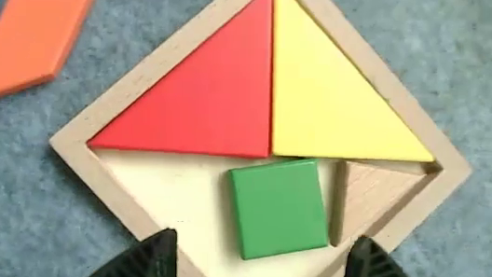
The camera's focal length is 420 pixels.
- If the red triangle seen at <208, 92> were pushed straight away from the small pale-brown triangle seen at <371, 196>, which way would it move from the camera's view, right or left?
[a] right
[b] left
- b
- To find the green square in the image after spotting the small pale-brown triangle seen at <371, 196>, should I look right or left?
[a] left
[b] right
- a
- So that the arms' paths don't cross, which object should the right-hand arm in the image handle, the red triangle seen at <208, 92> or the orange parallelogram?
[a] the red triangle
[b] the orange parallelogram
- a
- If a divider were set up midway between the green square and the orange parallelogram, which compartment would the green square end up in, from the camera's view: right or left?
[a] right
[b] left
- a
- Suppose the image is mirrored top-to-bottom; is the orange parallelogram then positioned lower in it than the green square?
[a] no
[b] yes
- b
